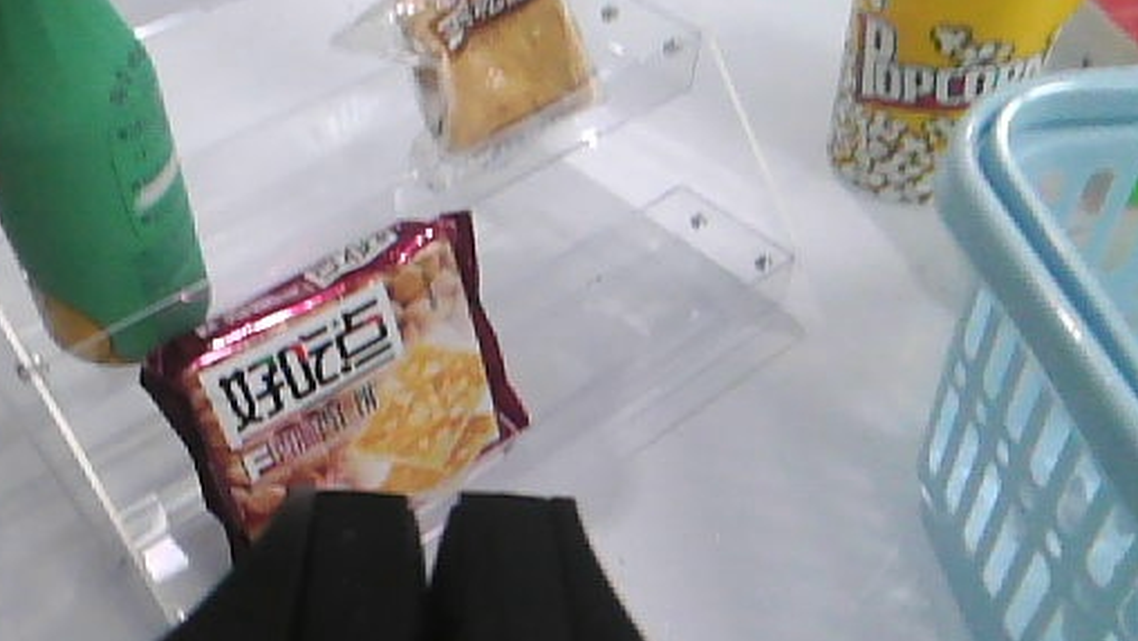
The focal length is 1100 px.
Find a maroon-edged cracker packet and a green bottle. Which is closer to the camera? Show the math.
Maroon-edged cracker packet: pixel (355, 377), depth ~ 42.4 cm
Green bottle: pixel (61, 115), depth ~ 34.4 cm
Compare the depths: 34.4 < 42.4
Answer: green bottle
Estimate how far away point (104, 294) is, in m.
0.397
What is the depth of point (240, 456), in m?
0.407
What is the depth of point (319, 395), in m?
0.417
